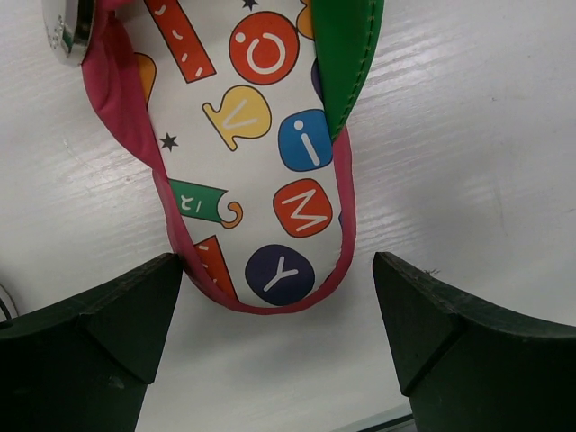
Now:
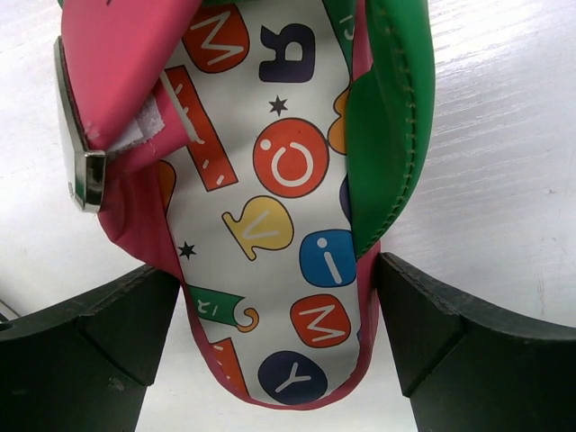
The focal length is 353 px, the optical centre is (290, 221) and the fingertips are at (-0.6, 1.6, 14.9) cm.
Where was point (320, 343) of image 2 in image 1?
[304, 232]
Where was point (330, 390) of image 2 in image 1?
[318, 283]
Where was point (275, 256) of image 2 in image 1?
[255, 144]
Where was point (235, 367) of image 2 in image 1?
[221, 268]
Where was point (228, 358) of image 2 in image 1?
[214, 259]
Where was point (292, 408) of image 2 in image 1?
[282, 310]
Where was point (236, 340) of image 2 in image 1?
[221, 238]
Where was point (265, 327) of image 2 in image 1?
[249, 221]
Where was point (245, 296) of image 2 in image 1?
[228, 189]
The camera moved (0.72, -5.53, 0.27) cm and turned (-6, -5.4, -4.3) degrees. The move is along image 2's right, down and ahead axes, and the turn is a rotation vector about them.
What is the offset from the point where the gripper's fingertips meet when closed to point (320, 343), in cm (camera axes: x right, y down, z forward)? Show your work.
In image 1: (304, 232)
Lens distortion: small
Corrected for the turn = (304, 232) rotated by (6, 5.4, 4.3) degrees = (338, 197)
Disparity in y = 197 - 343 = -146 px
Pixels from centre = 197 - 221 = -24 px
Depth = (focal length * move down - pixels from centre * move ahead) / disparity = (353 * (-5.53) - (-24) * 0.27) / (-146) = (-1952.09 - (-6.48)) / (-146) = -1945.61 / (-146) = 13.3 cm
Right of the camera = (x - centre x) * depth / focal length = (320 - 290) * 13.3 / 353 = 1.1 cm
Down from the camera = (y - centre y) * depth / focal length = (343 - 221) * 13.3 / 353 = 4.6 cm
Offset = (right, down, depth) - fingertips = (1.1, 4.6, 13.3) - (-0.6, 1.6, 14.9) = (1.7, 3.0, -1.6) cm
Between the fingers? maybe
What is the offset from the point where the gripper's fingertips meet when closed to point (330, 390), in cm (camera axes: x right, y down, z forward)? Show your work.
In image 1: (318, 283)
Lens distortion: small
Corrected for the turn = (318, 283) rotated by (6, 5.4, 4.3) degrees = (348, 249)
Disparity in y = 249 - 390 = -141 px
Pixels from centre = 249 - 221 = 28 px
Depth = (focal length * move down - pixels from centre * move ahead) / disparity = (353 * (-5.53) - 28 * 0.27) / (-141) = (-1952.09 - 7.56) / (-141) = -1959.65 / (-141) = 13.9 cm
Right of the camera = (x - centre x) * depth / focal length = (330 - 290) * 13.9 / 353 = 1.6 cm
Down from the camera = (y - centre y) * depth / focal length = (390 - 221) * 13.9 / 353 = 6.7 cm
Offset = (right, down, depth) - fingertips = (1.6, 6.7, 13.9) - (-0.6, 1.6, 14.9) = (2.2, 5.1, -1.0) cm
Between the fingers? no
